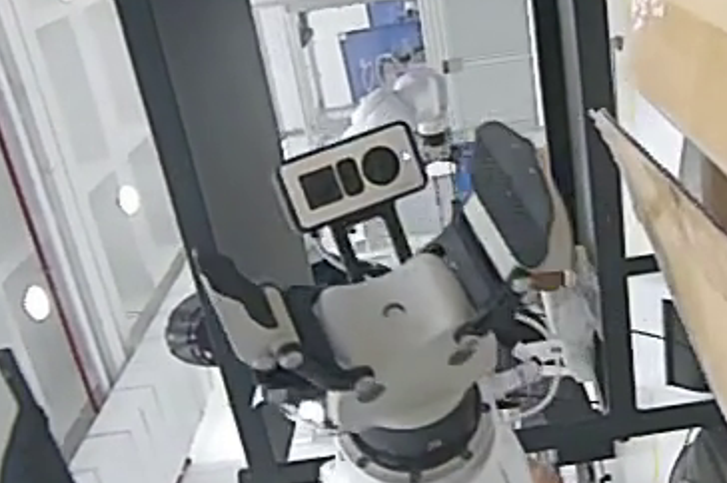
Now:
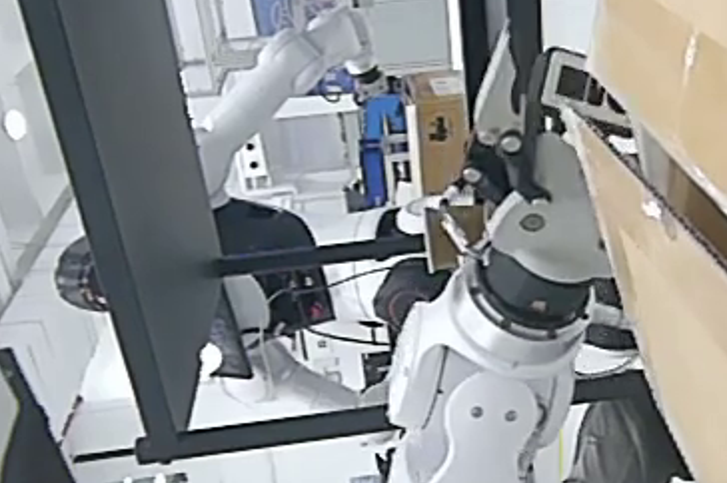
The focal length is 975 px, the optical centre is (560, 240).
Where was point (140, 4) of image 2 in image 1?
[242, 69]
